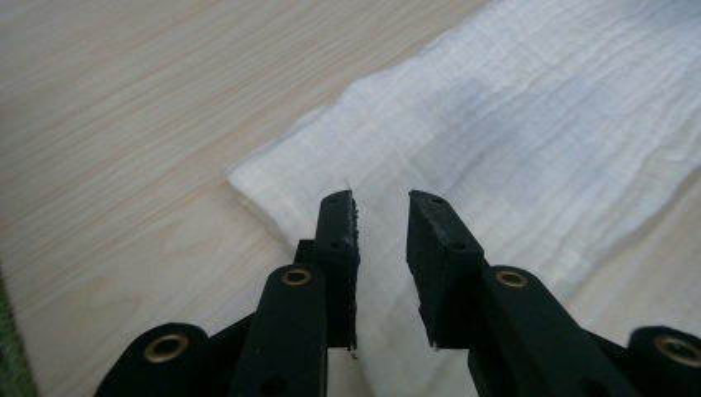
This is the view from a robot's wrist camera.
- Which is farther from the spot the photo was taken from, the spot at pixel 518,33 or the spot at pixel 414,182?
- the spot at pixel 518,33
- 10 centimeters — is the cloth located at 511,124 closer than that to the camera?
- no
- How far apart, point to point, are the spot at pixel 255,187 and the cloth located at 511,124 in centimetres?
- 13.4 centimeters
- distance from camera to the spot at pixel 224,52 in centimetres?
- 23.3 centimeters
